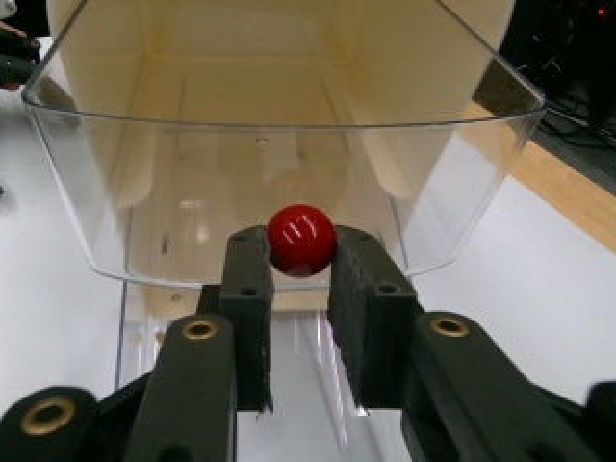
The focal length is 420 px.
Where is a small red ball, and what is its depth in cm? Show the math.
Pixel: (299, 226)
Edges: (302, 205), (302, 276)
Span in the image = 276 - 205 = 71 px
True span: about 1.7 cm
Depth = focal length * true span / span in the image = 420 * 1.7 / 71 = 10.1 cm
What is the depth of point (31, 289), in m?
0.25
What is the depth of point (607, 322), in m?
0.27
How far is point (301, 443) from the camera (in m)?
0.21
